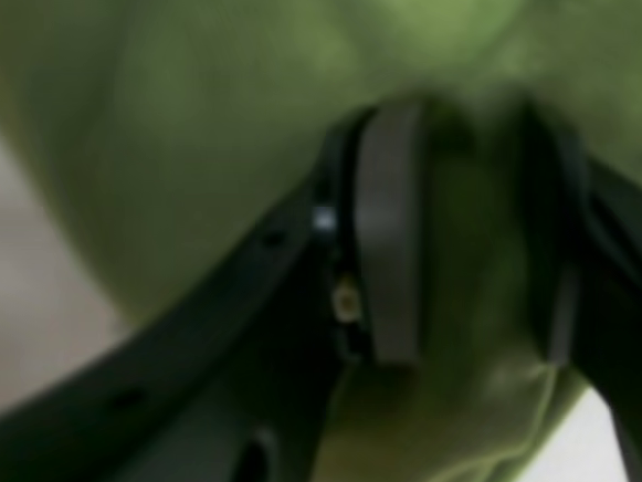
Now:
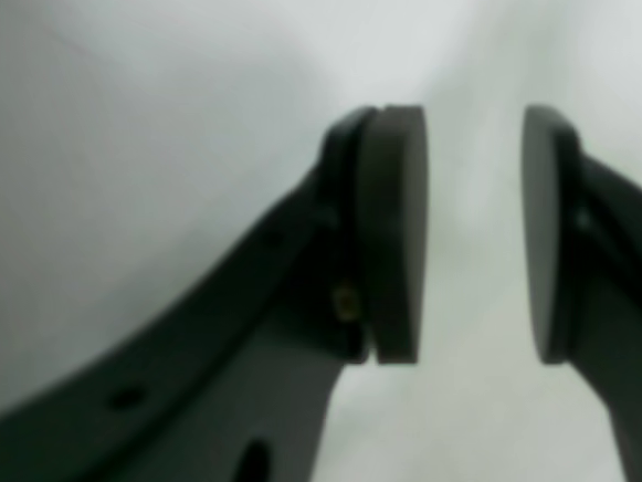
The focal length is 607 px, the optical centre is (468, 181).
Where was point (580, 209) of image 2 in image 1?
on the gripper
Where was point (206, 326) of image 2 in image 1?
on the gripper
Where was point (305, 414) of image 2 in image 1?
on the gripper
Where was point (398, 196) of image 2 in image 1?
on the gripper
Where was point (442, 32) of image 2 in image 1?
out of view
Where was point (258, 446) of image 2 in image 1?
on the gripper
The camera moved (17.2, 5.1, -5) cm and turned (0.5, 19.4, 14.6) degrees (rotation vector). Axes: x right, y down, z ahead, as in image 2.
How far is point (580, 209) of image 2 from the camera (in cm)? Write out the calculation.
Same point in image 1: it moves with the camera, so can't triangulate
Depth by eye ≈ 9.0 cm
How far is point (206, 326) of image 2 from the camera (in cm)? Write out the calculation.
Same point in image 1: it moves with the camera, so can't triangulate
Depth by eye ≈ 6.7 cm
